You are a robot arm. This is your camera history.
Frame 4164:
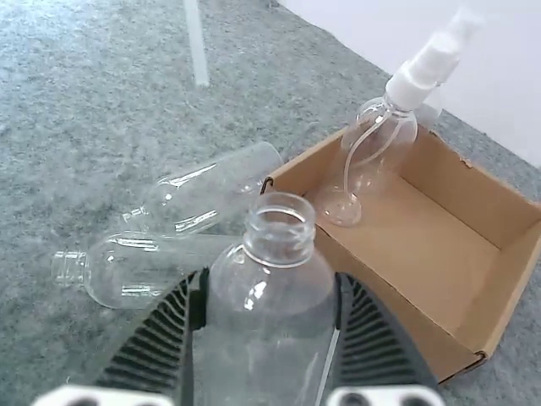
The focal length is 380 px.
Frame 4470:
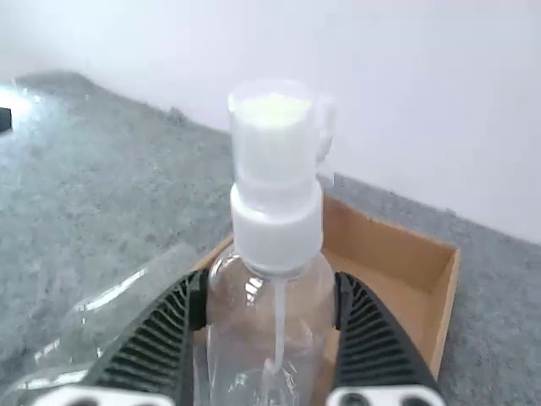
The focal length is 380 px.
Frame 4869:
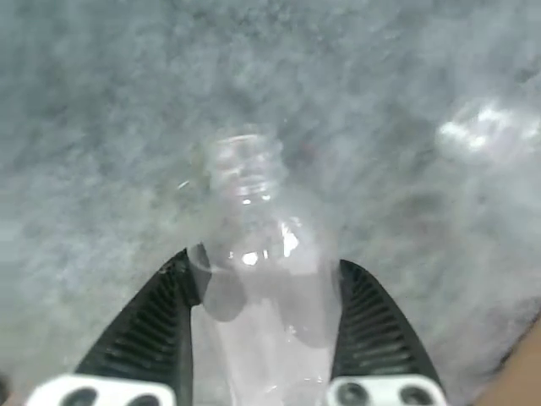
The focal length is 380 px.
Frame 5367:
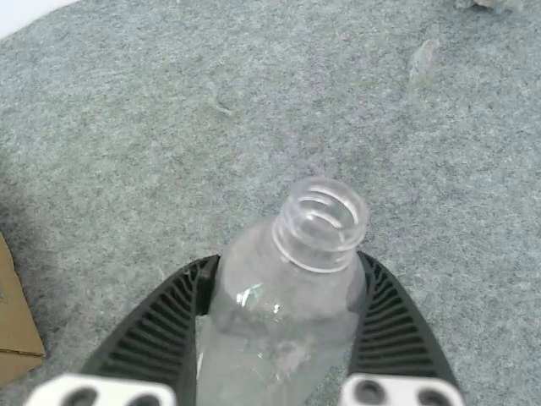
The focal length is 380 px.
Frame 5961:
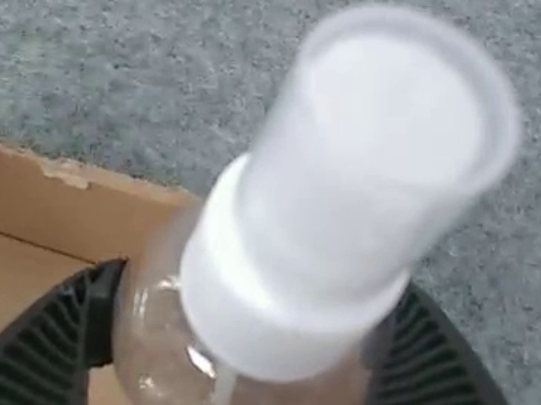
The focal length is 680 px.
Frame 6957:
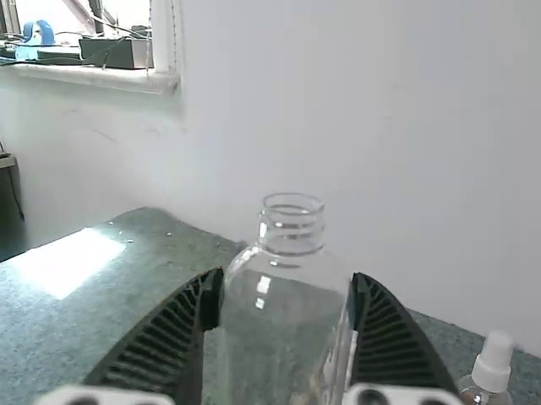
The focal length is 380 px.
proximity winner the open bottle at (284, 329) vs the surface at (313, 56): The open bottle at (284, 329).
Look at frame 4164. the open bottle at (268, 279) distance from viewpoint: 0.107 meters.
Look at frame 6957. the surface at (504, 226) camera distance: 0.479 meters.
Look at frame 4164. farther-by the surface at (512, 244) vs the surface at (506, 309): 0.093 meters.
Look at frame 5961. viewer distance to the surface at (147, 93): 0.287 meters.
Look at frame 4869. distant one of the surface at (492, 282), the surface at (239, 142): The surface at (492, 282).
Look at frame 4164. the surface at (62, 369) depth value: 0.191 meters.
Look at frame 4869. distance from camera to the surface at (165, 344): 0.090 meters.
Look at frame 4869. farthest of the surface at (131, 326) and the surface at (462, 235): The surface at (462, 235).
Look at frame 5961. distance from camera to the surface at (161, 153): 0.278 meters.
